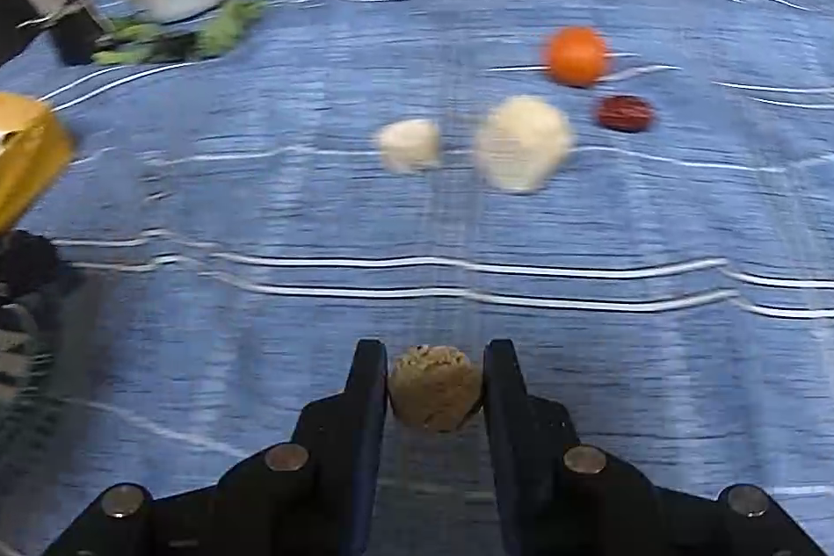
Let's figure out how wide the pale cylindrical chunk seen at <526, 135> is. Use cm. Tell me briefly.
About 3.7 cm, judging by the image.
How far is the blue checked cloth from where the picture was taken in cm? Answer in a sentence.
I'd say 18.2 cm.
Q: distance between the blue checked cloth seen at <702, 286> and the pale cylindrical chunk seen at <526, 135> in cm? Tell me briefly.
approx 9.2 cm
